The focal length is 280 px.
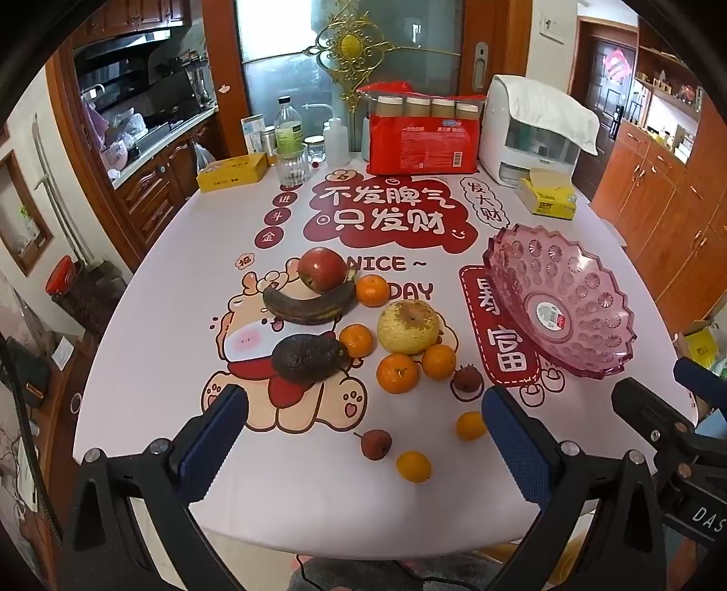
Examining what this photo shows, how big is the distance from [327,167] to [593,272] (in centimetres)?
64.6

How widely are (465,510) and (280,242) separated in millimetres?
480

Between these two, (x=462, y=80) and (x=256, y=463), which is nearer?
(x=256, y=463)

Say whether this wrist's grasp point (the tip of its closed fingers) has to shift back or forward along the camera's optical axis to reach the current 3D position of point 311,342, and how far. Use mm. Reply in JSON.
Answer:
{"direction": "forward", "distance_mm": 164}

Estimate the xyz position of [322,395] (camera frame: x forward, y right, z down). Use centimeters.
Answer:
(30.7, -4.4, 9.9)

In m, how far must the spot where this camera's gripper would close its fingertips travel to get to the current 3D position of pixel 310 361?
0.16

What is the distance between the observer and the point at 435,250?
45.0cm

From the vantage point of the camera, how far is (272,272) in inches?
16.77

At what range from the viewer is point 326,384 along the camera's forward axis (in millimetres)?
315

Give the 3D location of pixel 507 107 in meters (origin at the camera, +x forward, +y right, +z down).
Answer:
(0.436, 0.321, -0.442)

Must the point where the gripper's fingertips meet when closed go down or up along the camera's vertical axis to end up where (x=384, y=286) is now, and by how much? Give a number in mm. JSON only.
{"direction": "up", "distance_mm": 64}

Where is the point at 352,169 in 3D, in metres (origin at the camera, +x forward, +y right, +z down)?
(0.640, -0.022, -0.348)

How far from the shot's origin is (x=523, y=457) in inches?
2.79

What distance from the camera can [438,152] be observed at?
57.2 centimetres

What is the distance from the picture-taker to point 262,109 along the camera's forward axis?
0.62m

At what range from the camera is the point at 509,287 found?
377 millimetres

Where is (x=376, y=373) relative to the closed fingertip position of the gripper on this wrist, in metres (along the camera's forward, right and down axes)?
(0.171, 0.017, 0.036)

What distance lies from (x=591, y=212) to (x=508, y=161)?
1.056 ft

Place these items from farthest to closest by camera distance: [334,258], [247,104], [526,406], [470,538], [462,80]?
[247,104] > [462,80] > [334,258] > [526,406] > [470,538]

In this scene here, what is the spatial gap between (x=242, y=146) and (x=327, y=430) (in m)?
0.80

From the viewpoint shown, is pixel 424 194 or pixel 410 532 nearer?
pixel 410 532

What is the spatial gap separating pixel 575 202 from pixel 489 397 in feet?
2.18

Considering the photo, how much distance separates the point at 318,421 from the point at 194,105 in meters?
2.29

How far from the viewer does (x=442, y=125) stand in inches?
20.48

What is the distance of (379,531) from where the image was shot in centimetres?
21.4

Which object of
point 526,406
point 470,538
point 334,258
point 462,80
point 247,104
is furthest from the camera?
point 247,104

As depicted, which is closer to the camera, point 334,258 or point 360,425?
point 360,425
